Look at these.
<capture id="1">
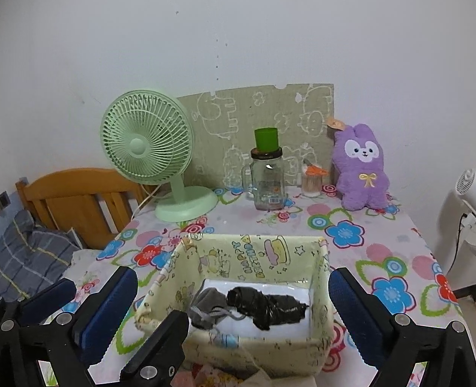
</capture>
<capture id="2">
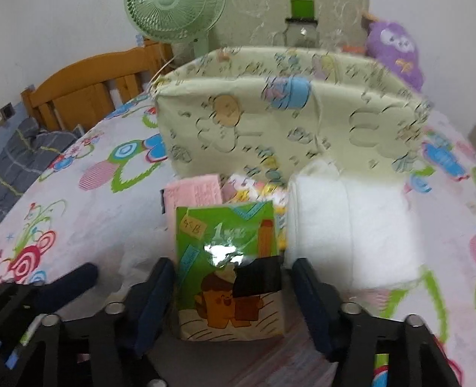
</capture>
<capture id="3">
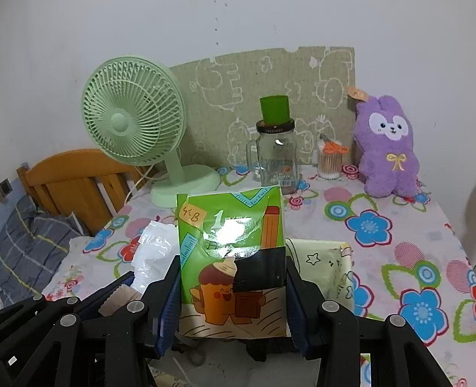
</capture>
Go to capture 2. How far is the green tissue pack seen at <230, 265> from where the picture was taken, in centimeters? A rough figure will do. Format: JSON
{"value_cm": 10}

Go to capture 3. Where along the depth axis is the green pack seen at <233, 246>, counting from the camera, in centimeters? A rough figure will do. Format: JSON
{"value_cm": 10}

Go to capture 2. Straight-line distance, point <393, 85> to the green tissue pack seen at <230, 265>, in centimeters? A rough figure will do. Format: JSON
{"value_cm": 19}

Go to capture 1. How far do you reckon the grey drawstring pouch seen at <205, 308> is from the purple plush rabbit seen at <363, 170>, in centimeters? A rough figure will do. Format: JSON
{"value_cm": 43}

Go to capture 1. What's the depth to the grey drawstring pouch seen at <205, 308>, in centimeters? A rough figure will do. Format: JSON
{"value_cm": 26}

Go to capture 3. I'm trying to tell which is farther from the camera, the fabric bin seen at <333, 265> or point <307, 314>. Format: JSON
{"value": "fabric bin seen at <333, 265>"}

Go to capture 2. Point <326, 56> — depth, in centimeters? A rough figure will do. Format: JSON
{"value_cm": 22}

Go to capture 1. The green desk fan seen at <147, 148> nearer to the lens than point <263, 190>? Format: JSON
{"value": true}

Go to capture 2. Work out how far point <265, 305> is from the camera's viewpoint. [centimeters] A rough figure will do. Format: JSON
{"value_cm": 10}

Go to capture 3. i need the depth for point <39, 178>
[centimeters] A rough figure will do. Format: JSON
{"value_cm": 81}

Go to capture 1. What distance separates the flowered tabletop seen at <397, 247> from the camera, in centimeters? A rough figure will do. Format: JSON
{"value_cm": 35}

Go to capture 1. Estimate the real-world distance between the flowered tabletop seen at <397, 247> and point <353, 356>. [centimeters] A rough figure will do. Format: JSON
{"value_cm": 24}

